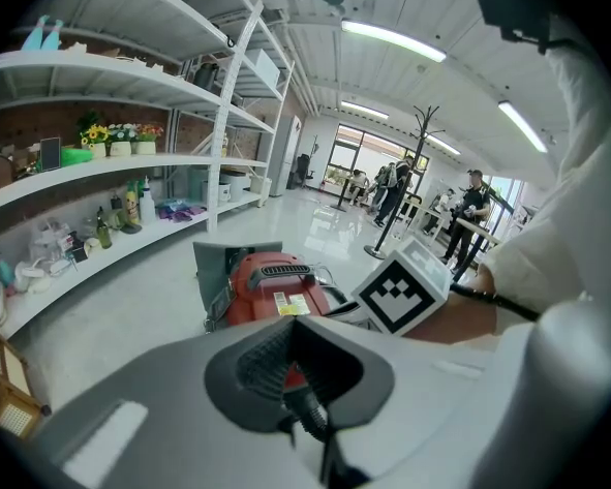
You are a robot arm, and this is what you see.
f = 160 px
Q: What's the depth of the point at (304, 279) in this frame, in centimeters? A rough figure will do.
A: Its depth is about 33 centimeters.
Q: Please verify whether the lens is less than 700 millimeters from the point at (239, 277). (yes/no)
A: Yes.
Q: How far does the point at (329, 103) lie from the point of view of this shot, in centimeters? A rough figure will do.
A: About 376 centimeters.
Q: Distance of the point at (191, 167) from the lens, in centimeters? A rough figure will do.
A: Depth: 108 centimeters.
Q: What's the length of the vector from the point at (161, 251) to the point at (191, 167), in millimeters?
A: The distance is about 782 millimeters.
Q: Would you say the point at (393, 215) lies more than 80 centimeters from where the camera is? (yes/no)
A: Yes.
